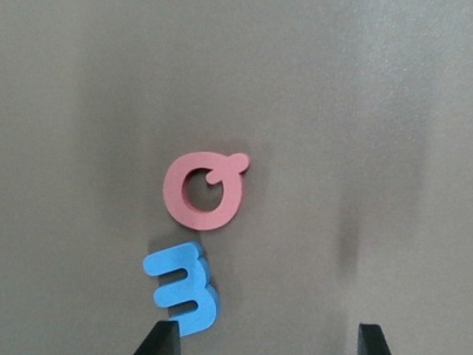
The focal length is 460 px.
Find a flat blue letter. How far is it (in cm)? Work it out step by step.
Position in the image: (186, 288)
Edge pixels: (169, 247), (197, 331)
Apparent size = sqrt((197 - 169)**2 + (331 - 247)**2) = 89 px
True size ~ 3.7 cm
Depth = focal length * true size / apparent size = 460 * 3.7 / 89 = 19.1 cm
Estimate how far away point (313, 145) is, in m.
0.191
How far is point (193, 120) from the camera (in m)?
0.192
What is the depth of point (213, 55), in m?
0.190
